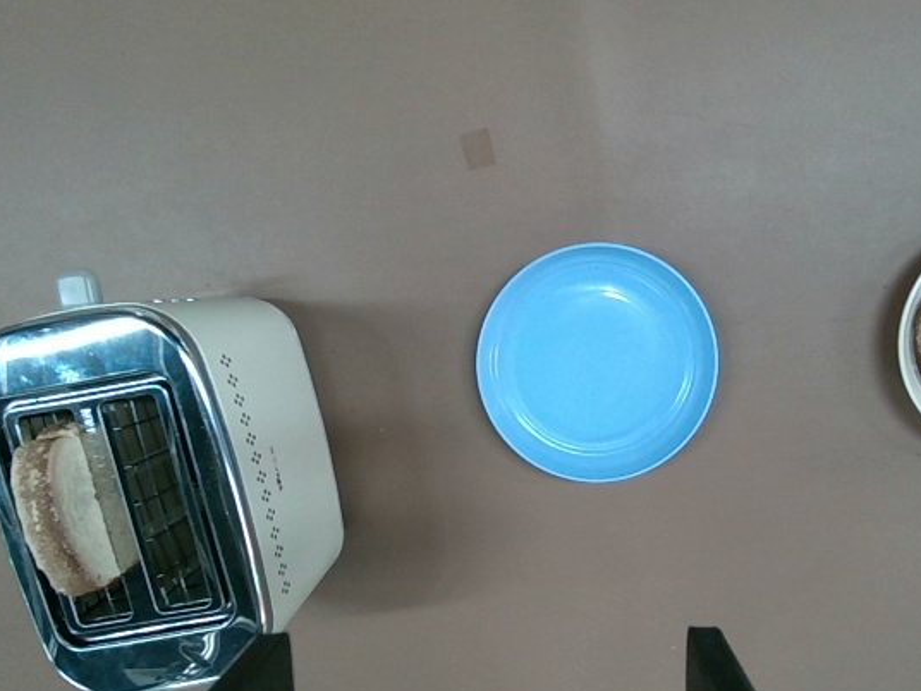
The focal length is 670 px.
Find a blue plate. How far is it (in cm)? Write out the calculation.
Pixel: (597, 346)
Edges: (476, 361), (717, 361)
Span in the image = 717 - 476 = 241 px
Physical span ≈ 20.0 cm
Depth = focal length × physical span / span in the image = 670 × 20.0 / 241 = 55.6 cm
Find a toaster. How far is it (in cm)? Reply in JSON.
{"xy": [189, 394], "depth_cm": 39.8}
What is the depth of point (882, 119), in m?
0.538
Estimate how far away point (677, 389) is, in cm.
56.7
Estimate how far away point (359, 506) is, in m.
0.599
